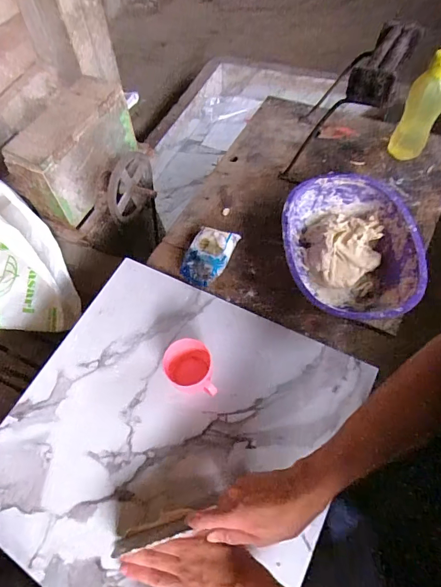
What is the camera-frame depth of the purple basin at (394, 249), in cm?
70.4
